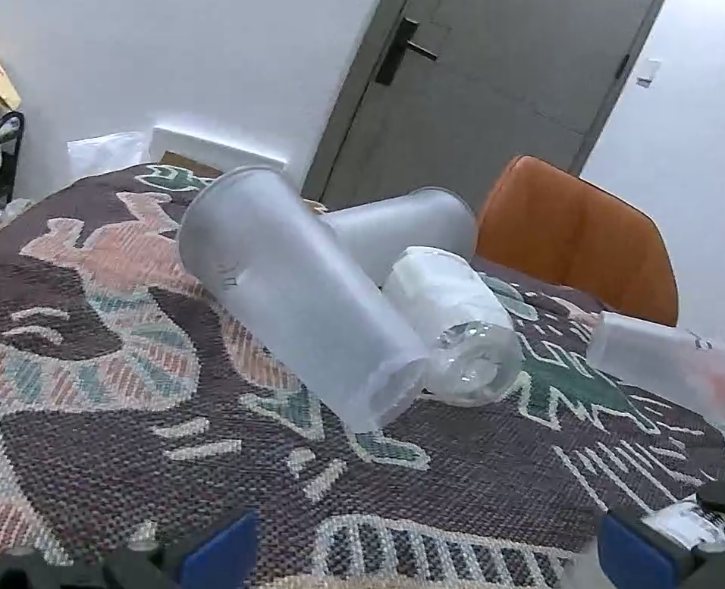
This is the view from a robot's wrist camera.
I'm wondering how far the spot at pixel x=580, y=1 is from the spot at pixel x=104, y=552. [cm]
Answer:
About 201.9 cm.
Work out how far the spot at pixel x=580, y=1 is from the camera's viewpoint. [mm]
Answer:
About 1645 mm.
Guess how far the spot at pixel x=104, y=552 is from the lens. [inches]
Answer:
About 6.1 in.
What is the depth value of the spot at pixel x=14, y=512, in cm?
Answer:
About 15.3 cm.
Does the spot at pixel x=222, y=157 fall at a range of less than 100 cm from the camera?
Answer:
No.
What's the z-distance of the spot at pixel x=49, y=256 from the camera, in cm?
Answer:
About 31.2 cm.
